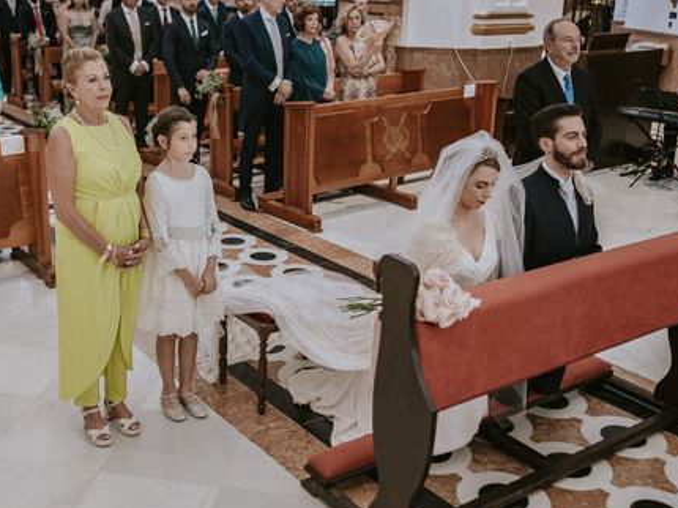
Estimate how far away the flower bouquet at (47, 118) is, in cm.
468.4
